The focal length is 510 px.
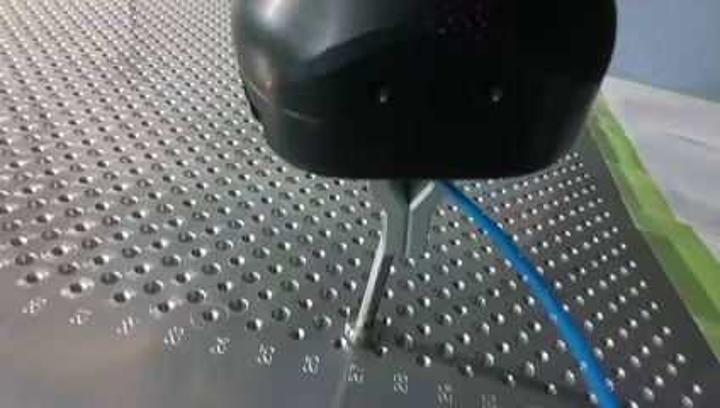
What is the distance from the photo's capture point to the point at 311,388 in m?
0.214

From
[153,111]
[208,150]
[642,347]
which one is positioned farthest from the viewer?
[153,111]

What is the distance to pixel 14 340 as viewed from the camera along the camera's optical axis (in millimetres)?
204

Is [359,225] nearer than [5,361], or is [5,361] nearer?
[5,361]

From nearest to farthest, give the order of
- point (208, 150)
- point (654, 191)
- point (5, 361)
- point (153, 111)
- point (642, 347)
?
point (5, 361), point (642, 347), point (208, 150), point (153, 111), point (654, 191)

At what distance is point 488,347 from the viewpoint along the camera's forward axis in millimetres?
254

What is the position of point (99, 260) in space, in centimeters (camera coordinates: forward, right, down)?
(25.1, -12.9, 2.0)

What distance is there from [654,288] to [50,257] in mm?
340

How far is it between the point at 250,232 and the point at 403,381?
0.121 metres

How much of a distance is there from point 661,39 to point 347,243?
0.858 meters

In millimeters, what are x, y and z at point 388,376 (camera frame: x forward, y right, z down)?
(228, 10, 69)

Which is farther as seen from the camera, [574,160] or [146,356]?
[574,160]

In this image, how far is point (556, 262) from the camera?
326 mm

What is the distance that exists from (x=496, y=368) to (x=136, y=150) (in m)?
0.255

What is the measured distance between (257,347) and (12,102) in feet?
0.864

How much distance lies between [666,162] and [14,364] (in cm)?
55.5

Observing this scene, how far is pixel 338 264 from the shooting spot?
0.925 feet

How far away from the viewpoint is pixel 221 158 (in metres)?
0.346

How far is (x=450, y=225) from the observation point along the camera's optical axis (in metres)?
0.342

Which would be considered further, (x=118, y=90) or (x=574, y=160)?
(x=574, y=160)

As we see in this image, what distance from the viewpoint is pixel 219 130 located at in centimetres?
37.7

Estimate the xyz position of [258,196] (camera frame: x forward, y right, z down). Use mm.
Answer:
(320, -66, -15)

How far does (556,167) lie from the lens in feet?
1.458
